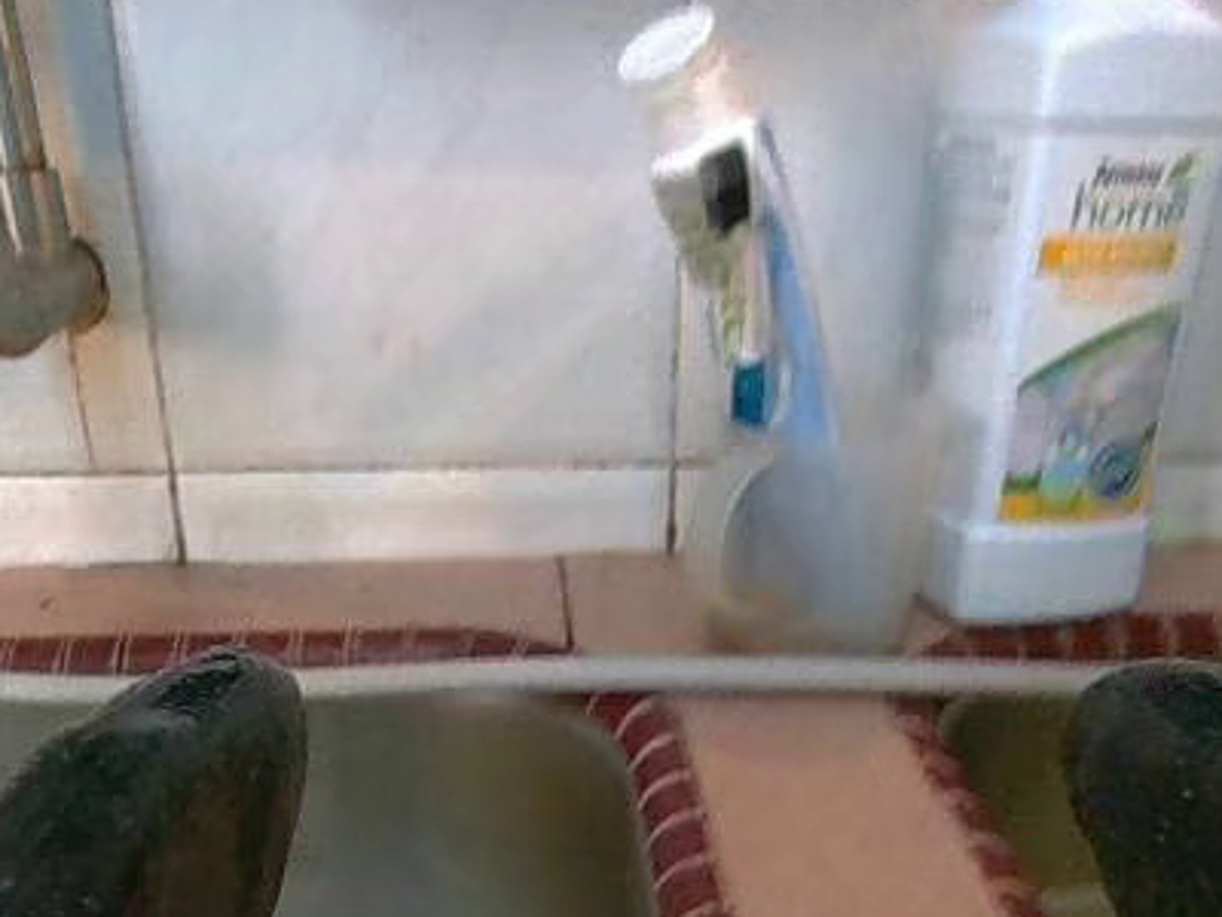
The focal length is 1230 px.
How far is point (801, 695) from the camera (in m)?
0.389
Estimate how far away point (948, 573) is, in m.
0.414
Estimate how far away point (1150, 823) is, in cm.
8.8
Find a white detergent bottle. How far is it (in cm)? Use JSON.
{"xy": [1089, 105], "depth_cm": 35.6}
